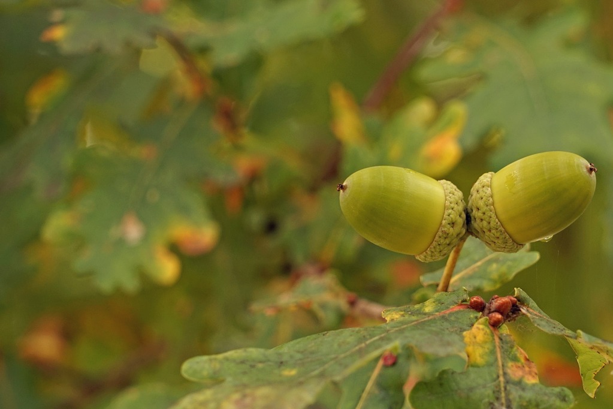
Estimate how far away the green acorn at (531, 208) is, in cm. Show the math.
Opposite edges: (468, 230), (596, 178)
Actual span ≈ 3.2 cm
Span in the image = √((596 - 468)² + (230 - 178)²) = 138 px
Focal length ≈ 2520 px
Depth = focal length · actual span / span in the image = 2520 · 3.2 / 138 = 58.4 cm
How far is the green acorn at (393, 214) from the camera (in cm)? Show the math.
Opposite edges: (337, 188), (466, 231)
Actual span ≈ 3.1 cm
Span in the image = √((466 - 337)² + (231 - 188)²) = 136 px
Depth = focal length · actual span / span in the image = 2520 · 3.1 / 136 = 57.4 cm
